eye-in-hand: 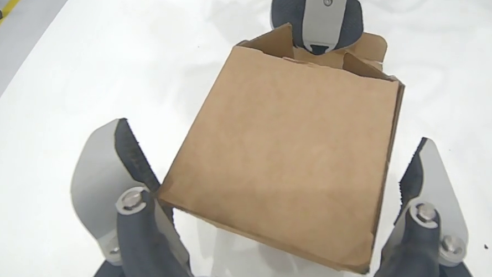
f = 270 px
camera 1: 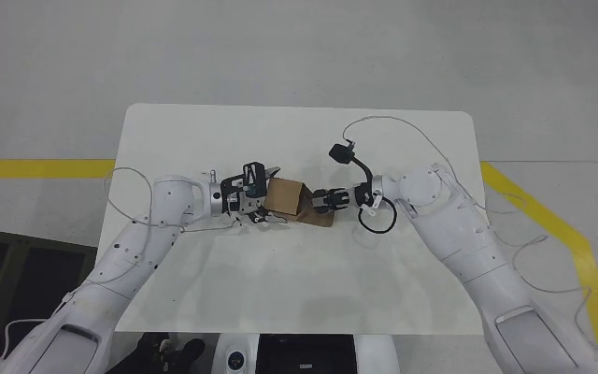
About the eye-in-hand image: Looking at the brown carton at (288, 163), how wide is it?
7.9 cm.
